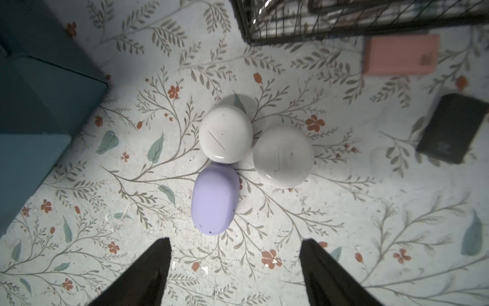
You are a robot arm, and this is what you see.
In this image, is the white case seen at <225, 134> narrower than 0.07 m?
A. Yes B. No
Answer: A.
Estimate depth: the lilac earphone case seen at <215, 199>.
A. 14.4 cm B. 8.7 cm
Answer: A.
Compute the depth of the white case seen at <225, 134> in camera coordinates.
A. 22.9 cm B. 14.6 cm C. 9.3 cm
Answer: B.
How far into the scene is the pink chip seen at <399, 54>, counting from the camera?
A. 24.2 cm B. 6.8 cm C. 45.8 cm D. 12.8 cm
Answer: D.
